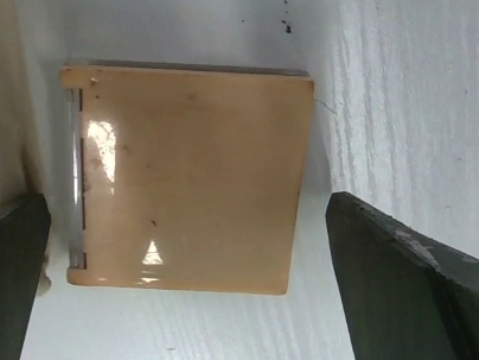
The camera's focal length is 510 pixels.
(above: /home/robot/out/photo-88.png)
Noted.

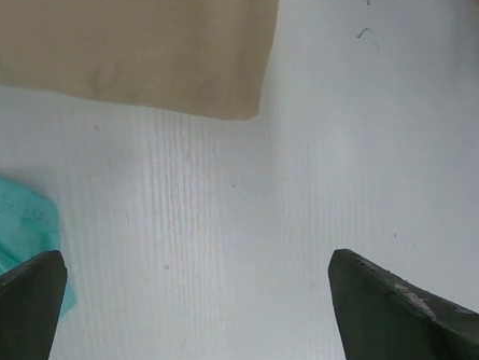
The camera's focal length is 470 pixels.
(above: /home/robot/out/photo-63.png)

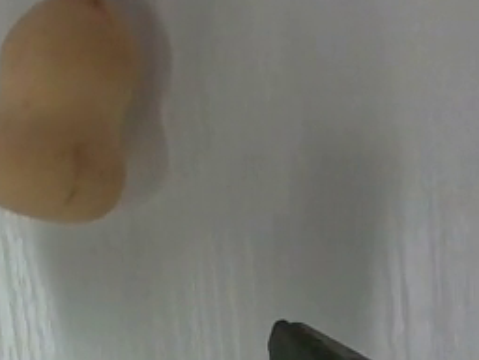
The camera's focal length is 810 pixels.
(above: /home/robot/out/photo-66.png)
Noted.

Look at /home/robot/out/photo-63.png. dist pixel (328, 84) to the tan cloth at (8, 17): 176 millimeters
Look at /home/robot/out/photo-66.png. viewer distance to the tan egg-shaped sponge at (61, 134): 178 millimeters
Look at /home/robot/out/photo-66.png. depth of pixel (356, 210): 210 millimeters
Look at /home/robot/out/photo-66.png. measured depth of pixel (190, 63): 208 millimeters
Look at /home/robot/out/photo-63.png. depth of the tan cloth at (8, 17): 190 millimeters
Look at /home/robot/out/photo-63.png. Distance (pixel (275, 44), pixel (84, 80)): 108 millimeters
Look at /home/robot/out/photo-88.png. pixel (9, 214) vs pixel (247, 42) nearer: Pixel (9, 214)
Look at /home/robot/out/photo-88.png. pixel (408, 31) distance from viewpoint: 140 millimeters
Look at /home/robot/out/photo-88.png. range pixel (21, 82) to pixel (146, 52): 34 millimeters
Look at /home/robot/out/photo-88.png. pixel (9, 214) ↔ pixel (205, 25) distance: 69 millimeters
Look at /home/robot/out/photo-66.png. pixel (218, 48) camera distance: 207 millimeters
